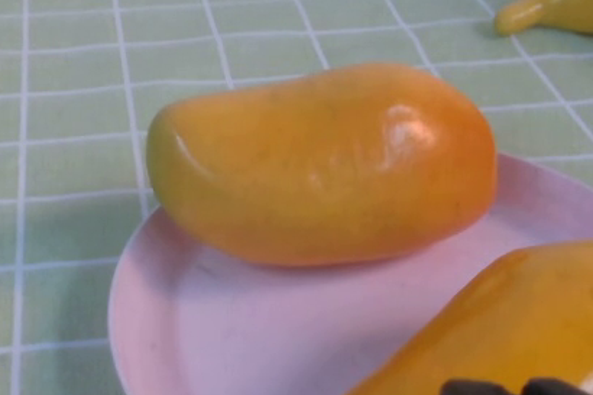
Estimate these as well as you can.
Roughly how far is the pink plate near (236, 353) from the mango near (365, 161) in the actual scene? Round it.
~0.07 m
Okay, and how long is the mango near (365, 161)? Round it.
~0.11 m
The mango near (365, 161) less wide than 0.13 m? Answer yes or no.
Yes
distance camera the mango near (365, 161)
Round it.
~0.26 m
